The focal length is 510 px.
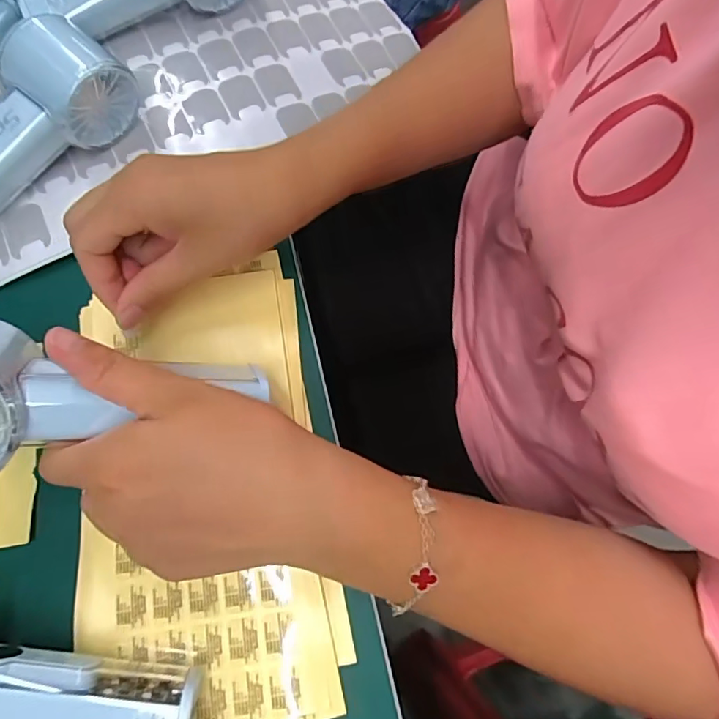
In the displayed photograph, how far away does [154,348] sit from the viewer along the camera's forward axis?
10.78 inches

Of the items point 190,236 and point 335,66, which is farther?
point 335,66

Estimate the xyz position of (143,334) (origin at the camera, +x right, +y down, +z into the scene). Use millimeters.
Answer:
(-121, -15, 273)

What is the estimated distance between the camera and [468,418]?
44.2 cm

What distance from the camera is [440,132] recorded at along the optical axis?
0.282 m

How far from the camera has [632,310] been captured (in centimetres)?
22.1

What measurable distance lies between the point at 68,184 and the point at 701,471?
0.354 m

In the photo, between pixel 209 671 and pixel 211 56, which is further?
pixel 211 56

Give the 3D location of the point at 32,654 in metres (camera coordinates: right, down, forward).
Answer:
(-0.140, 0.124, 0.218)

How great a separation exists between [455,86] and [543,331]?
0.166m

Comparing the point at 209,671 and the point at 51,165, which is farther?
the point at 51,165

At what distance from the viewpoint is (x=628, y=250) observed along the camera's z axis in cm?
21.4

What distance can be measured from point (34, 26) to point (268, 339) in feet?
0.720

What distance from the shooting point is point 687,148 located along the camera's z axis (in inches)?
7.33

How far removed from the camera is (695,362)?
0.673ft

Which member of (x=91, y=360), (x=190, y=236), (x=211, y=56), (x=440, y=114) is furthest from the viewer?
(x=211, y=56)

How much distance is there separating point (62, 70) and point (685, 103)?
301 millimetres

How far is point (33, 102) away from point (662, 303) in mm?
334

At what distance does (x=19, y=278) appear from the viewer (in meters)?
0.279

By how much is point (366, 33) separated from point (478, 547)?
0.351m

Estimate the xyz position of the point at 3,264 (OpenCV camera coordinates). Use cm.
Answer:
(-21.0, -5.7, 27.8)

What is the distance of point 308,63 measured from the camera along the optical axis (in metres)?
0.341

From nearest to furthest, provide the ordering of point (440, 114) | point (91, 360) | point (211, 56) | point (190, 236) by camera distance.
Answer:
point (91, 360), point (190, 236), point (440, 114), point (211, 56)
